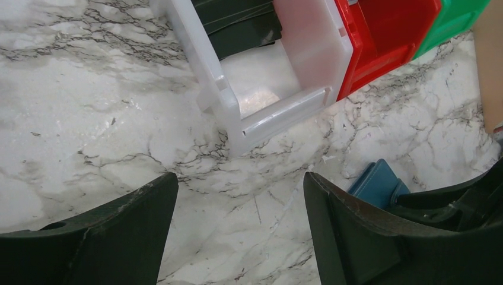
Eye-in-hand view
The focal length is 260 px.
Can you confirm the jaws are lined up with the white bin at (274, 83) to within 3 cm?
no
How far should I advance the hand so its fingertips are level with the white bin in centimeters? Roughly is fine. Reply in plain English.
Still 14 cm.
